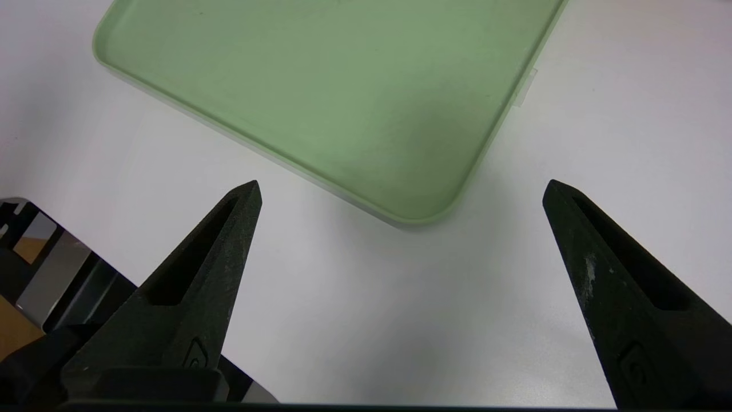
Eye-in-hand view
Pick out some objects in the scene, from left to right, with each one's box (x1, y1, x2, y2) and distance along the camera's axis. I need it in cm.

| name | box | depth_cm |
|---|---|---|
| black metal device | [0, 181, 732, 412] | 6.5 |
| green tray | [93, 0, 564, 224] | 27.5 |

